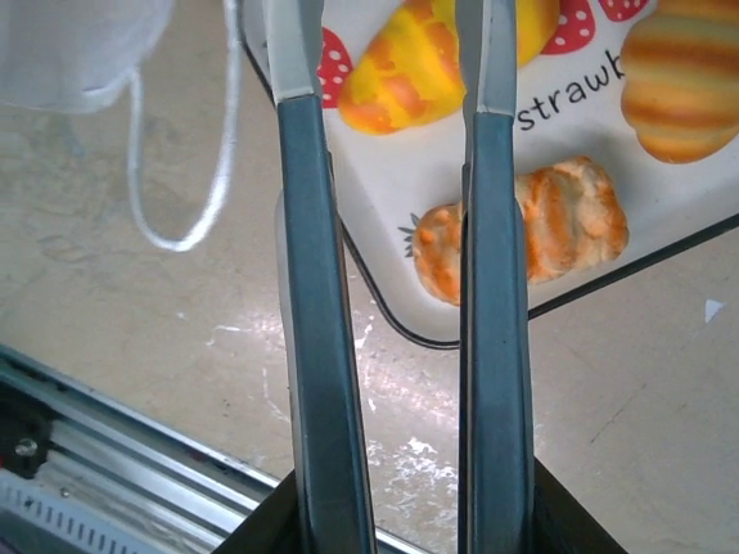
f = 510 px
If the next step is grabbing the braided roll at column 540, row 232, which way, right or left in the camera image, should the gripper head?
right
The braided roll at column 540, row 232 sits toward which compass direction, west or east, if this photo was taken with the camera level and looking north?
east
